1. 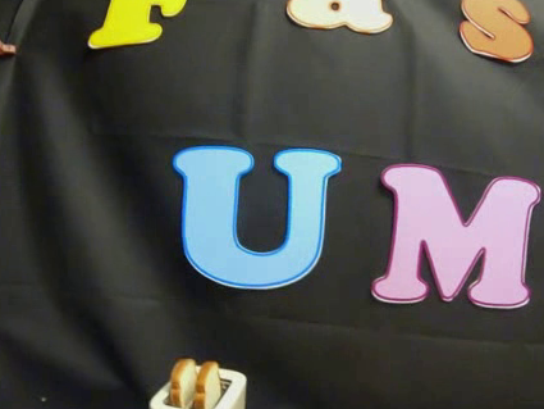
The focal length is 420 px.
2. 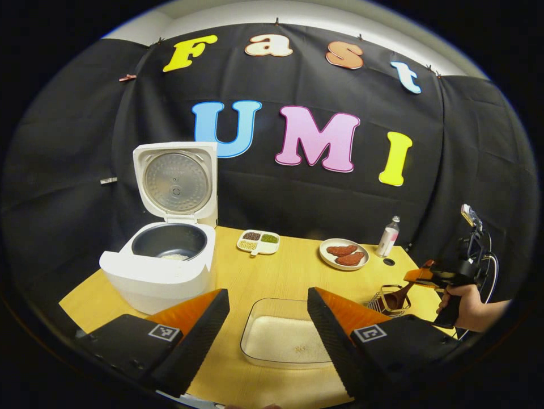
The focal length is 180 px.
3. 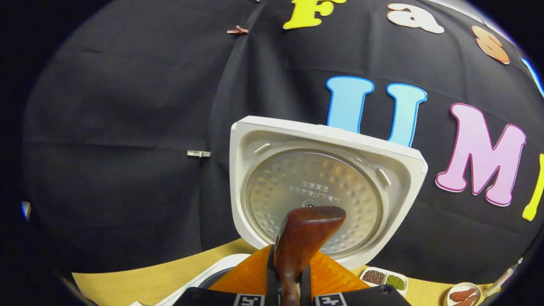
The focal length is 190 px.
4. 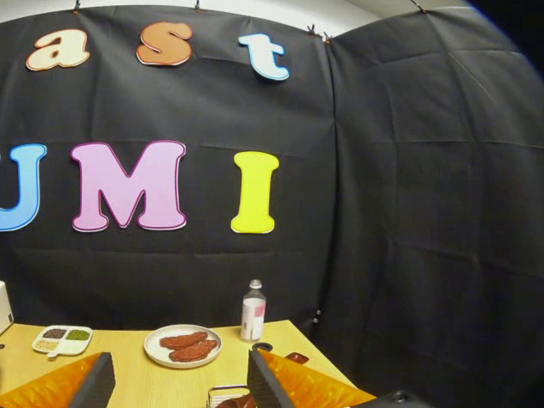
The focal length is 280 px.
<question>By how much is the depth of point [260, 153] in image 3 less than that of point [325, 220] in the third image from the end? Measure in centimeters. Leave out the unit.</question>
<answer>50.8</answer>
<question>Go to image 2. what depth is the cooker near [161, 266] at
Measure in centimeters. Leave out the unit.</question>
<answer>25.4</answer>
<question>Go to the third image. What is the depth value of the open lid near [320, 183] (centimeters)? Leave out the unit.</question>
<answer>22.1</answer>
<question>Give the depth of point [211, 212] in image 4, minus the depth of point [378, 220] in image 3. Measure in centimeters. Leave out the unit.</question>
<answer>69.2</answer>
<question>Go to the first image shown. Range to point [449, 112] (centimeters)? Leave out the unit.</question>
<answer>75.0</answer>
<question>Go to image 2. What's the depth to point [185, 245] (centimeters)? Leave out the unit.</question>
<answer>47.6</answer>
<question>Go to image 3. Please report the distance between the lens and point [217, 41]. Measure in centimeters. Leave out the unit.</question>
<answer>81.1</answer>
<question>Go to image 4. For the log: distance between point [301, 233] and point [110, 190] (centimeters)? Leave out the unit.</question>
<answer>70.9</answer>
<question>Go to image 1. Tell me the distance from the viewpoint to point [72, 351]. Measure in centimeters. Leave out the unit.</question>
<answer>72.5</answer>
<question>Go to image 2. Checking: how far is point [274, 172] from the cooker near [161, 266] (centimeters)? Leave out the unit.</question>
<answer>56.4</answer>
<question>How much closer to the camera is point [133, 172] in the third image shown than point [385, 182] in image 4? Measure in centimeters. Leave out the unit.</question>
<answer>29.7</answer>
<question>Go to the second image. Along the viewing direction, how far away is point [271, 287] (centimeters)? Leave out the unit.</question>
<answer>45.8</answer>
